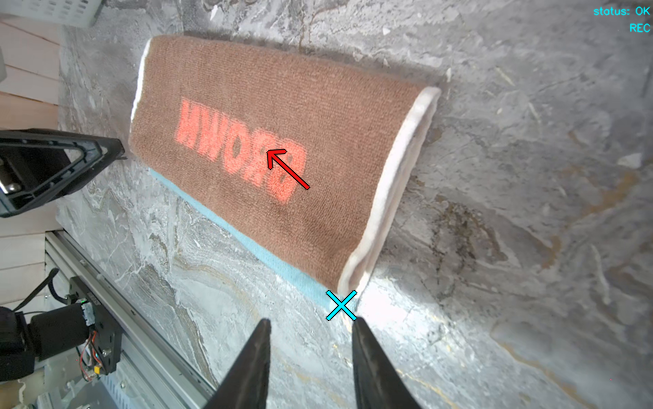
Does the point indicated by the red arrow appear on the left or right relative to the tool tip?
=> To bring the tool in line with the point indicated by the red arrow, nudge it left.
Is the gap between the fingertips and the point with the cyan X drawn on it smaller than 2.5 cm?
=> no
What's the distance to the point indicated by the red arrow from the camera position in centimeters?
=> From where the picture was taken, the point indicated by the red arrow is about 15.3 cm away.
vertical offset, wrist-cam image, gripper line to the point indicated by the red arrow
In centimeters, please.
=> In end-effector coordinates, the vertical delta from the gripper's pointing axis to the point indicated by the red arrow is 4.6 cm up.
